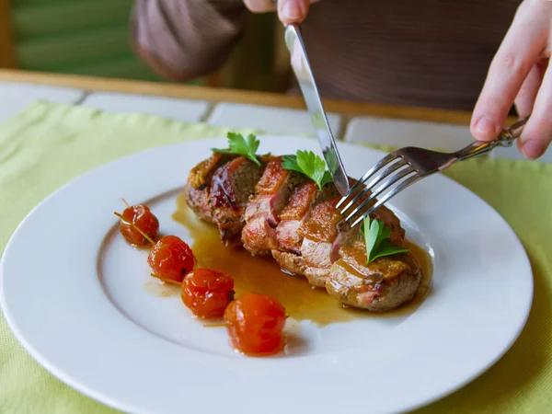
width of the caramelized meat crust in scene: 53 mm.
the roasted cherry tomato seen at 255,324 width: 30 mm.
closer one (the roasted cherry tomato seen at 255,324, the knife blade): The roasted cherry tomato.
longest side of the caramelized meat crust: 142 mm.
